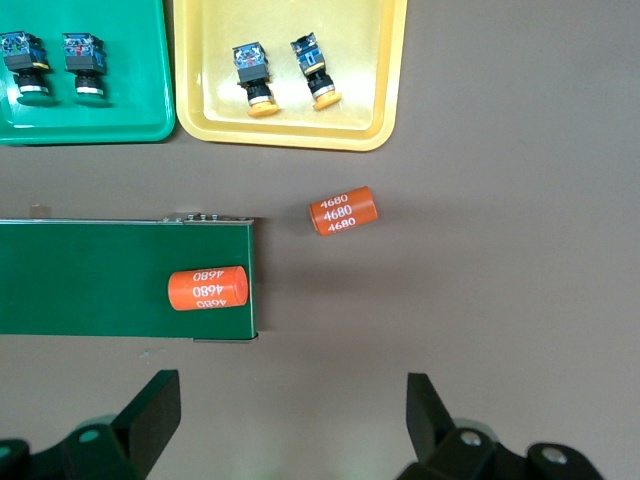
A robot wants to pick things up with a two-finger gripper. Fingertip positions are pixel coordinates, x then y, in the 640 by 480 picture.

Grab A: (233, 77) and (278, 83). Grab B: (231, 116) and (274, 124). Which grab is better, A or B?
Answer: A

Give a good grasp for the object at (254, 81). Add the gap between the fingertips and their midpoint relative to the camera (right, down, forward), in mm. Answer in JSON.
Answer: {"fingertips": [[234, 88], [279, 77]], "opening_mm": 59, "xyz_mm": [-81, -196, 476]}

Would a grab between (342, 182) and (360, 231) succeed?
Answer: Yes

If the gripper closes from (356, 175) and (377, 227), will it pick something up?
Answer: Yes

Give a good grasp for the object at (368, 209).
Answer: [[335, 186], [349, 232]]

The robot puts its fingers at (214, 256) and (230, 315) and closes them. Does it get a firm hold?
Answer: Yes

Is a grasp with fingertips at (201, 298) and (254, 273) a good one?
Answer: No

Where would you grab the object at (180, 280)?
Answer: [[205, 262], [213, 312]]

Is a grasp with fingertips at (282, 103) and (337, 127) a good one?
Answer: No

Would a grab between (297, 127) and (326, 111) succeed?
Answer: No

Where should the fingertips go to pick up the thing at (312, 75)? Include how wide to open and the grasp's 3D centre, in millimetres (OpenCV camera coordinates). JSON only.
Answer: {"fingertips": [[297, 82], [334, 66]], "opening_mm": 49, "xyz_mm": [-8, -205, 472]}

